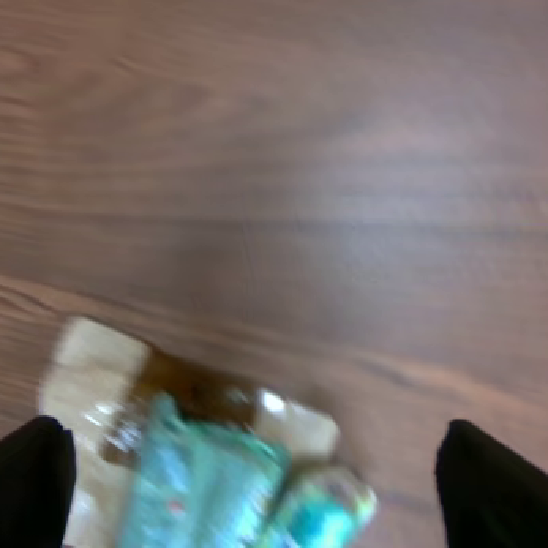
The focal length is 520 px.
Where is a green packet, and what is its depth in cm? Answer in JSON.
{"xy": [212, 471], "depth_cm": 24.8}
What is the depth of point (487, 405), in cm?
27.4
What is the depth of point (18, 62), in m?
0.28
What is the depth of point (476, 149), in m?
0.27
